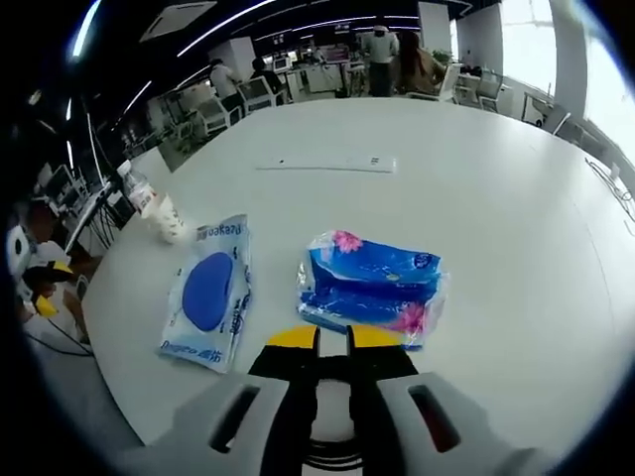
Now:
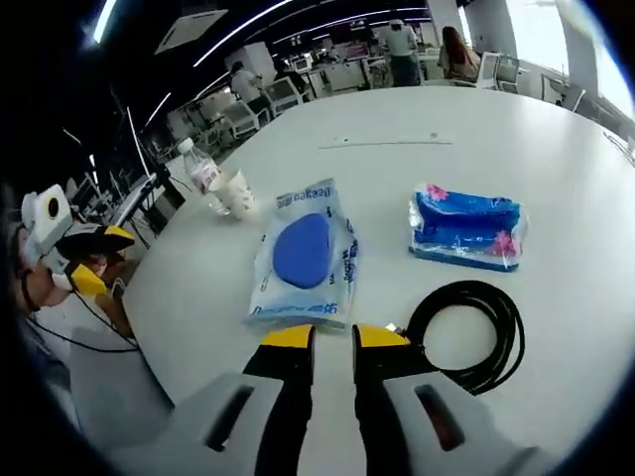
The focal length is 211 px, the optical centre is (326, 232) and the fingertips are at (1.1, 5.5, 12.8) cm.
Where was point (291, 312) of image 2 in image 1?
[183, 354]
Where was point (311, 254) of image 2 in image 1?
[211, 297]
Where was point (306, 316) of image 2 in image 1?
[193, 361]
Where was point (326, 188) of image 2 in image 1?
[238, 225]
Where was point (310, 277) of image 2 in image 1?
[207, 320]
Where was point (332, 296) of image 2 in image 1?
[220, 344]
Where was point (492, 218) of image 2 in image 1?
[399, 289]
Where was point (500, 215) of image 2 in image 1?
[409, 288]
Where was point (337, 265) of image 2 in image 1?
[229, 314]
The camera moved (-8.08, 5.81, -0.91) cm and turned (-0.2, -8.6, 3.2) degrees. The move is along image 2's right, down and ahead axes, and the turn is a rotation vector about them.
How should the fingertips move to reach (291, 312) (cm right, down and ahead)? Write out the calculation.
Same point in image 1: (183, 354)
Lens distortion: too large to triangulate
Depth by eye ≈ 18.2 cm
Right of the camera ≈ -3.3 cm
Down from the camera ≈ 7.4 cm
Offset = (right, down, depth) - fingertips = (-3.3, 7.4, 18.2) - (1.1, 5.5, 12.8) = (-4.4, 1.9, 5.4) cm
Is that point where the fingertips would close? no
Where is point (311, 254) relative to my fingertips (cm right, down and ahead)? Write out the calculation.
Same point in image 1: (211, 297)
Lens distortion: too large to triangulate
Depth by eye ≈ 23.7 cm
Right of the camera = (x - centre x) × depth / focal length = (311 - 326) × 23.7 / 211 = -1.7 cm
Down from the camera = (y - centre y) × depth / focal length = (254 - 232) × 23.7 / 211 = 2.5 cm
Offset = (right, down, depth) - fingertips = (-1.7, 2.5, 23.7) - (1.1, 5.5, 12.8) = (-2.8, -3.0, 10.9) cm
Is that point where the fingertips would close? no
